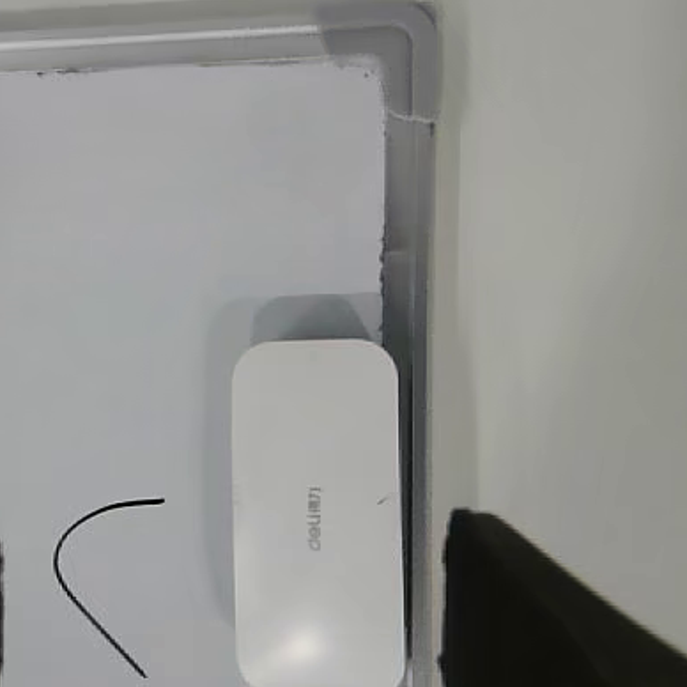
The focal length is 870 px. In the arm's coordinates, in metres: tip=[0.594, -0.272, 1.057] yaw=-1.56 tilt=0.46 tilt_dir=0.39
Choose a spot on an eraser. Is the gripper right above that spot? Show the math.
Eraser: pixel (317, 519)
Spot straight below the gripper: (307, 451)
Gap right in the picture ≈ 0.004 m
Gap up in the picture ≈ -0.027 m
Picture right, in the arm's axes = (cos(yaw), sin(yaw)) = (cos(-1.56), sin(-1.56)) = (0.011, -1.000)
Picture up, in the arm's axes = (-sin(yaw), cos(yaw)) = (1.000, 0.011)
Move = gap right × picture right + gap up × picture up = 0.004 × (0.011, -1.000) + (-0.027) × (1.000, 0.011) = (-0.027, -0.004) m
Goal = tip + move = (0.594, -0.272) + (-0.027, -0.004) = (0.567, -0.276) m
Length of the move = √((-0.027)² + (-0.004)²) = 0.027 m
Lined up (within 0.02 m)? 0.027 ≥ 0.02, so no
